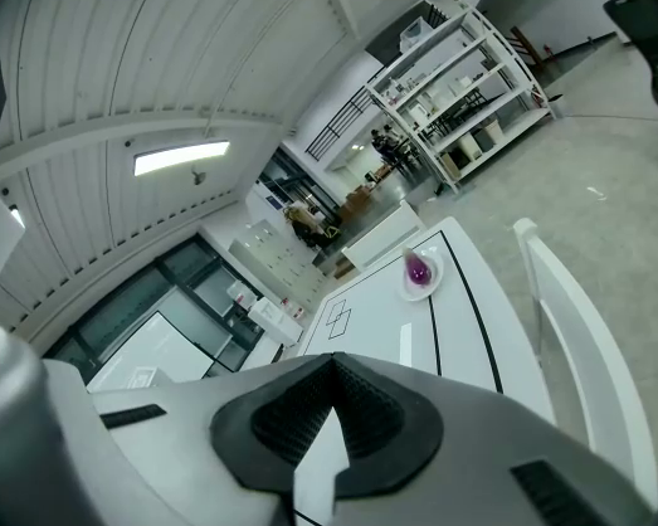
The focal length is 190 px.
Please compute the straight-line distance between point (378,244) and point (302,218). (in metres) -> 3.26
The eggplant is how far from the camera, in metres? -> 0.36
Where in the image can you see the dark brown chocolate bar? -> No dark brown chocolate bar in view.
